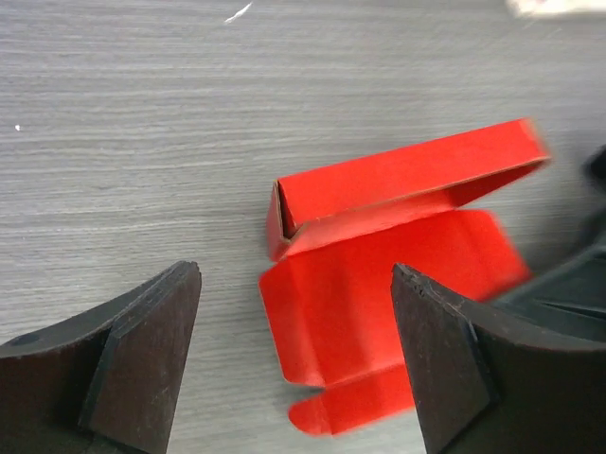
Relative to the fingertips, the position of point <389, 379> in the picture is lower.
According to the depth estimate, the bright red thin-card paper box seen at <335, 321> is 217 mm from the camera.
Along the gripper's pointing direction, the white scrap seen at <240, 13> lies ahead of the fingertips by 200 mm.
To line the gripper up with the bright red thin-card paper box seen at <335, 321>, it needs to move 22 mm to the right.
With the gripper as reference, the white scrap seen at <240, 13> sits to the left.
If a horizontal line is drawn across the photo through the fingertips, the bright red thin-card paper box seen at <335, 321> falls below it.
